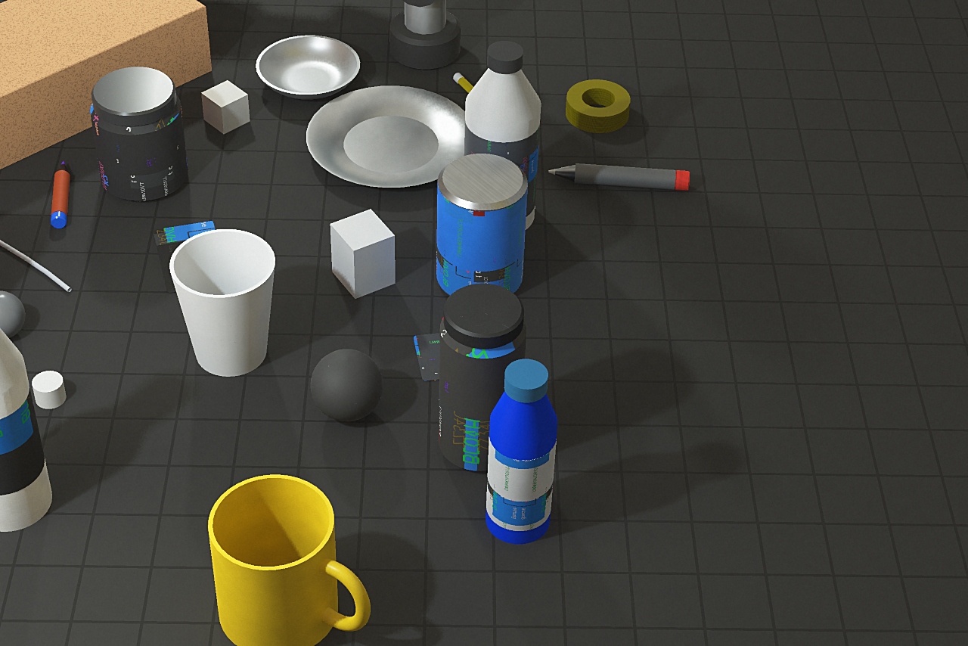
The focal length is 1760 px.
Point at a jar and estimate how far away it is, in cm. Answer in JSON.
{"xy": [476, 367], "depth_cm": 126.6}
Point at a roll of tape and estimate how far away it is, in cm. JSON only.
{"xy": [597, 115], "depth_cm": 165.9}
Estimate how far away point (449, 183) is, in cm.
143.1
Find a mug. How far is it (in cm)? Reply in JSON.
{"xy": [274, 538], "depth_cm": 125.5}
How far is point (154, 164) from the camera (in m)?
1.545
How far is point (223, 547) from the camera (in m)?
1.222
